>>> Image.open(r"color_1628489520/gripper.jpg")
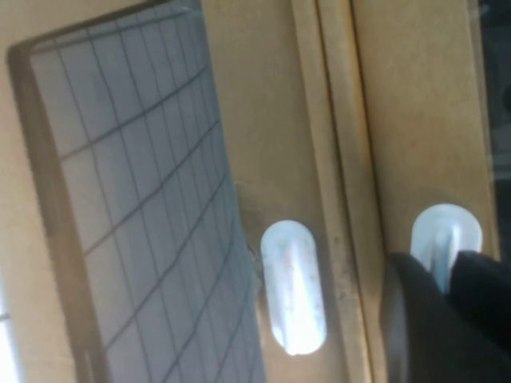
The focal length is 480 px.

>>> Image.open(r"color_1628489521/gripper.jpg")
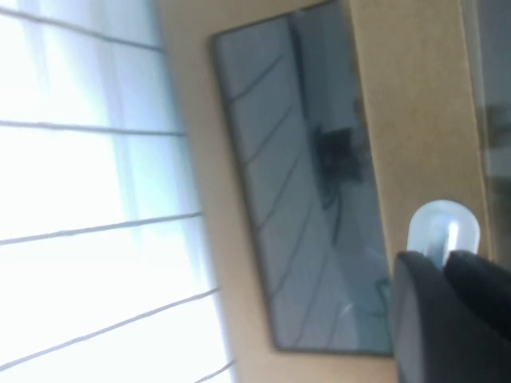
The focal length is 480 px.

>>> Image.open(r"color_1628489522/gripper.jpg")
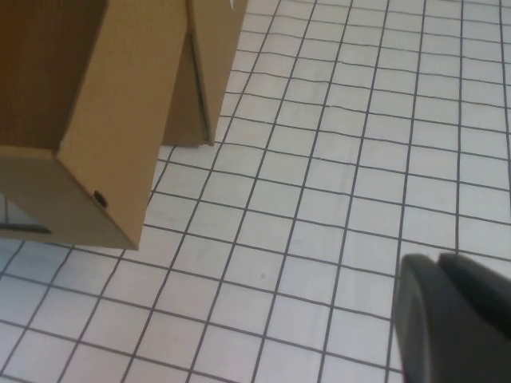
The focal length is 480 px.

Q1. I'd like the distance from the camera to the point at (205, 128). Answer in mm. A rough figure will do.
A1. Looks like 492 millimetres.

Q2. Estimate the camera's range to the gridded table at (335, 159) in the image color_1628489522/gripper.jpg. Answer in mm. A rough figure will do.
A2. Maybe 493 millimetres.

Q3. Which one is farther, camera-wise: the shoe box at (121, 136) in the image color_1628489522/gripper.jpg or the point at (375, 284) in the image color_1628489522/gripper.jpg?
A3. The point at (375, 284) in the image color_1628489522/gripper.jpg.

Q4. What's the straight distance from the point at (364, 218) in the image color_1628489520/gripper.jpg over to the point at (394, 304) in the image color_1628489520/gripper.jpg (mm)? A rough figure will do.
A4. Roughly 28 millimetres in a straight line.

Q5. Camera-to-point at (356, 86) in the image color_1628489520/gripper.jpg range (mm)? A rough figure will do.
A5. The point at (356, 86) in the image color_1628489520/gripper.jpg sits about 122 millimetres away.

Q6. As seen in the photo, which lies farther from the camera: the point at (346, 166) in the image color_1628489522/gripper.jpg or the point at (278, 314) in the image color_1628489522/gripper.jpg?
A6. I think the point at (346, 166) in the image color_1628489522/gripper.jpg.

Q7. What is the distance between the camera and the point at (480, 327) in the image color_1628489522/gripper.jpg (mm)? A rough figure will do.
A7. 54 millimetres.

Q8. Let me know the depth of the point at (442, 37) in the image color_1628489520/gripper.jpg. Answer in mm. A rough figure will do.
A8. 113 millimetres from the camera.

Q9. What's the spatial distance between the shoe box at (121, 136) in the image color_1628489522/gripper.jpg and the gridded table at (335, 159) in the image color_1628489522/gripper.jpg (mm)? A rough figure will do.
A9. I'd say 277 millimetres.

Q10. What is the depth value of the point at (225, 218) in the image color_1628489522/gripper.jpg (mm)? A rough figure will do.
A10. Depth: 456 millimetres.

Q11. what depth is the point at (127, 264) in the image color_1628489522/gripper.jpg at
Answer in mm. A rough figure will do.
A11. The depth is 432 millimetres.

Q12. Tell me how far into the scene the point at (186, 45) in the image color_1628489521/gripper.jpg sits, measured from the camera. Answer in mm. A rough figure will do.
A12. It's about 276 millimetres away.

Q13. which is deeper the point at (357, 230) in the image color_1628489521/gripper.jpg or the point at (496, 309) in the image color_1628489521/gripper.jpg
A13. The point at (357, 230) in the image color_1628489521/gripper.jpg.

